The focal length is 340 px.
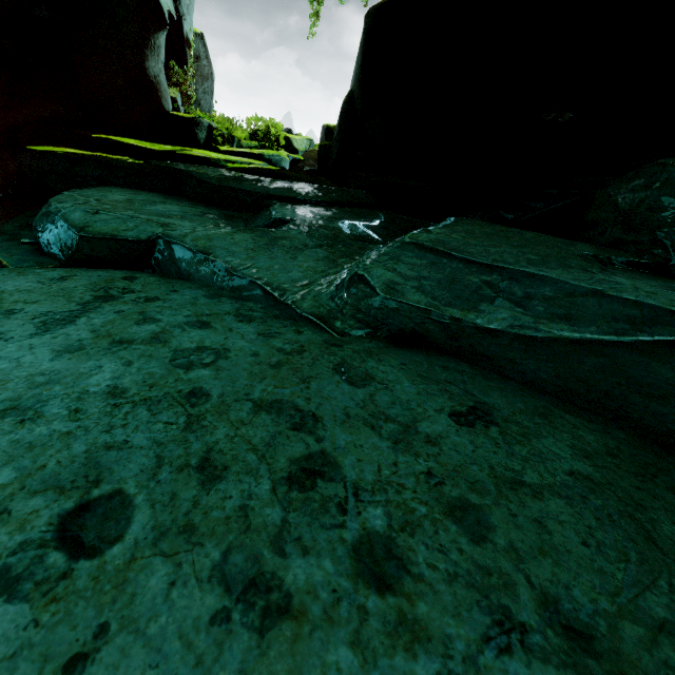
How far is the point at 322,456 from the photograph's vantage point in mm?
1135

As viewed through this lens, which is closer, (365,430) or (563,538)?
(563,538)

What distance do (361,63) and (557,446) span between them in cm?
1283

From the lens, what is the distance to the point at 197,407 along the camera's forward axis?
129 centimetres

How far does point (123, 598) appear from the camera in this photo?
0.73 metres

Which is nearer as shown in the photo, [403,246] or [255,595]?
[255,595]

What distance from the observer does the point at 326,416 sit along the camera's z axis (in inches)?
52.0

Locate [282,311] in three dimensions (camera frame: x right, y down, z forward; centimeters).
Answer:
(-36, -17, 221)

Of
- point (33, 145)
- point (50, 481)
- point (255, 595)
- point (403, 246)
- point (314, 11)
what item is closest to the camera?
point (255, 595)

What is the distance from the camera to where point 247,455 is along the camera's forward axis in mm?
1106

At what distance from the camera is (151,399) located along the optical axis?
4.30 ft

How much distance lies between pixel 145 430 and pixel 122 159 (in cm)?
792

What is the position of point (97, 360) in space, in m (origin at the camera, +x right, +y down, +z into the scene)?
(-1.08, 0.10, 1.52)

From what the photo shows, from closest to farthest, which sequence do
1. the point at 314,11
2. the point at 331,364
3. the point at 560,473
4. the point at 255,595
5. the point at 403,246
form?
the point at 255,595 → the point at 560,473 → the point at 331,364 → the point at 403,246 → the point at 314,11

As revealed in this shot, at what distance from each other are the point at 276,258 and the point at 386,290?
1173mm

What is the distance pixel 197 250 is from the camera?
2.84 m

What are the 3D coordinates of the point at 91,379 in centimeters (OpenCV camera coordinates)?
(-101, 17, 139)

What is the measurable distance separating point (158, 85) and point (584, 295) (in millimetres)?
11563

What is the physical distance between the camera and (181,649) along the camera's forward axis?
0.67m

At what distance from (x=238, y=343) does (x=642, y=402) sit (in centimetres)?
191

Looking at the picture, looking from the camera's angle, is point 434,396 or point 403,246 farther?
point 403,246

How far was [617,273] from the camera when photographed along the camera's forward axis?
227 cm

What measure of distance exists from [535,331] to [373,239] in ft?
8.47
